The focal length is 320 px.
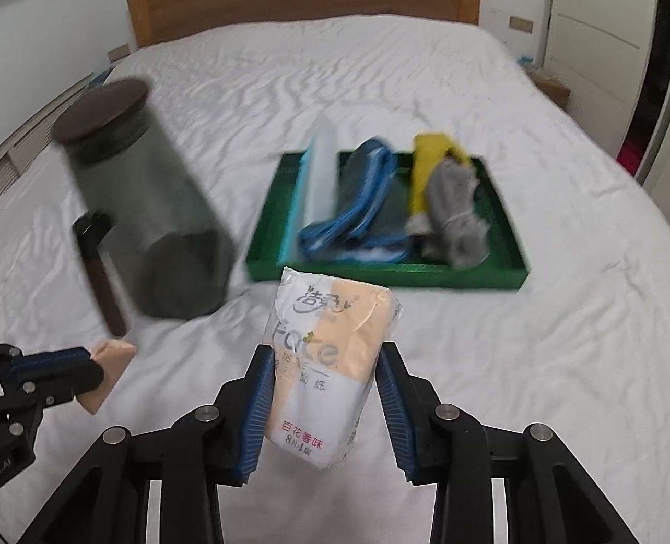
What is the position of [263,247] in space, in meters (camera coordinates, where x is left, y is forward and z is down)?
(0.083, 0.370, -0.029)

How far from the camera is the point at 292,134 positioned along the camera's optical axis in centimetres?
53.6

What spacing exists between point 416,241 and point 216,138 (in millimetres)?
439

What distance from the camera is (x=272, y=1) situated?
3.534ft

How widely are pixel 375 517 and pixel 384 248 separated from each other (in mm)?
253

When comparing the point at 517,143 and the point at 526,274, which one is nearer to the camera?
the point at 526,274

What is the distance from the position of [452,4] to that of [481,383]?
165.5cm

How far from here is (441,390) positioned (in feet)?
0.832

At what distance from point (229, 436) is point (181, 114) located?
0.810 meters

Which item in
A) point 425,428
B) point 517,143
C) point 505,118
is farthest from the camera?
point 505,118

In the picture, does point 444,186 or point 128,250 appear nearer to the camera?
point 128,250

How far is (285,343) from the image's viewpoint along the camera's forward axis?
108 millimetres

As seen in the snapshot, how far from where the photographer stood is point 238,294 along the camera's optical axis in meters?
0.329

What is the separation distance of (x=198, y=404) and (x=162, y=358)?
0.066 m

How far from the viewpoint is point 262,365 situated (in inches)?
3.81

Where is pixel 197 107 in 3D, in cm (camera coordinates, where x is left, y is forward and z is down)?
(34.1, 67.8, -41.2)

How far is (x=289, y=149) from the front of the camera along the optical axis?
1.648 feet

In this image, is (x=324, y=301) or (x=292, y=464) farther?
(x=292, y=464)

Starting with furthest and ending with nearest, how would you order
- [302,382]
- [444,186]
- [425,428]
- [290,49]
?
[290,49]
[444,186]
[302,382]
[425,428]

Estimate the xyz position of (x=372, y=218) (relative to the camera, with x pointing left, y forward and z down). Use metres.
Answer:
(-0.040, 0.339, -0.056)

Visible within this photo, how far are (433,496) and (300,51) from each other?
3.841 feet

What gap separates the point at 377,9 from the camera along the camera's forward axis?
1121 mm

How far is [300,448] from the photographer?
9.7cm
